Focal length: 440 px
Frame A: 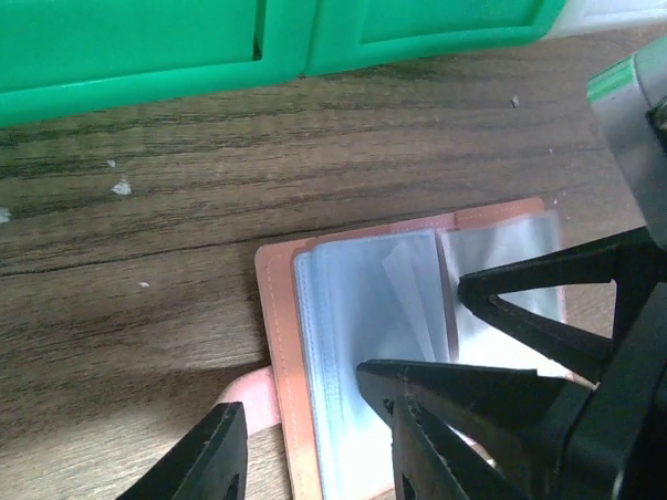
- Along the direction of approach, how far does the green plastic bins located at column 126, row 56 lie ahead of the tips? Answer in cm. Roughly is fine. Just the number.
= 4
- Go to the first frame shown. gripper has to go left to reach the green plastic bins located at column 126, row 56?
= yes
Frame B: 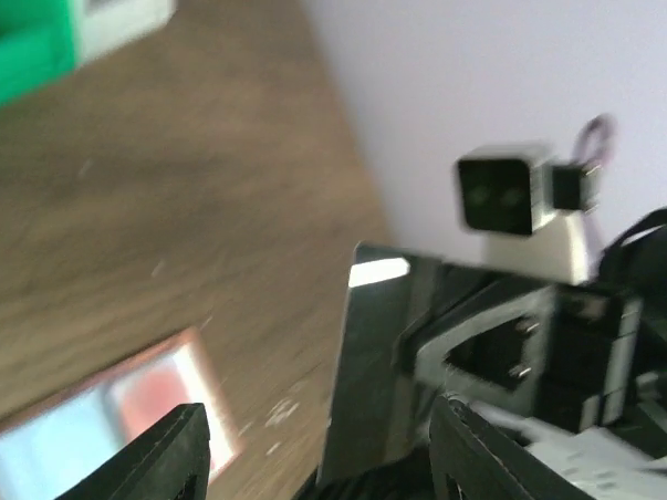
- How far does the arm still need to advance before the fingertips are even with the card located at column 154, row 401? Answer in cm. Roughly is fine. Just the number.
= 15
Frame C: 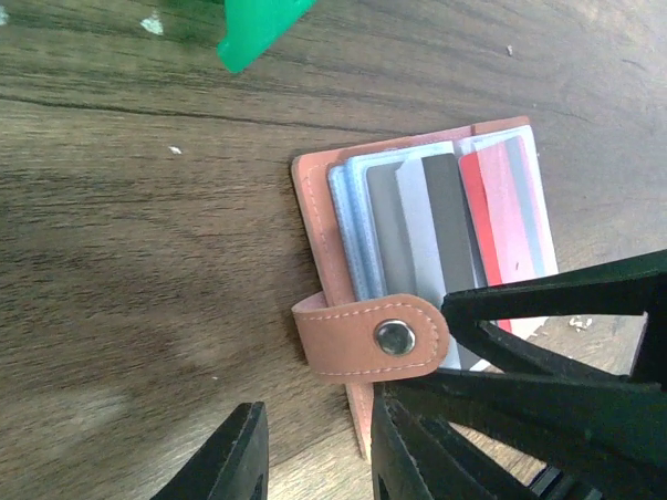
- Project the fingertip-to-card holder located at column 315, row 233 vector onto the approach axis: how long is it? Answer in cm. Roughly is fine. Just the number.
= 5
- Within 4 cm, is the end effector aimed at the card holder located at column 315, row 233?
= yes
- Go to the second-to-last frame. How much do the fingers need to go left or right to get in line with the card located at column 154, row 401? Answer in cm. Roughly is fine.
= left by 11
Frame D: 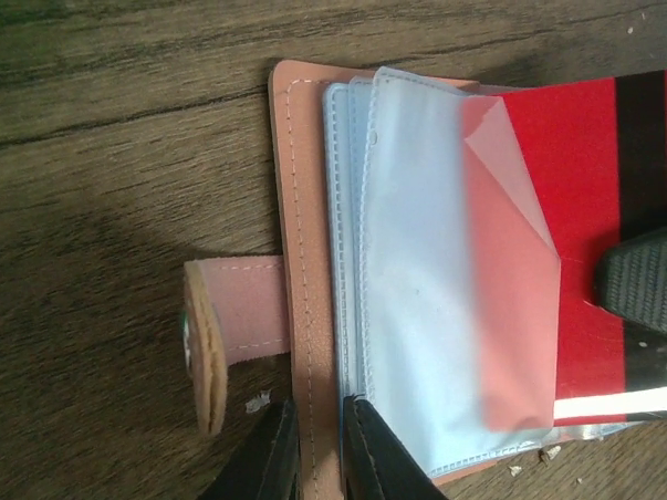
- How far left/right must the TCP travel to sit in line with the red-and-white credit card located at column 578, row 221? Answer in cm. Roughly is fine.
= right by 6
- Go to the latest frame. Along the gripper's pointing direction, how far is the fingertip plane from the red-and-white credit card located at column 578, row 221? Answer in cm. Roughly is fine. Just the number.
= 3
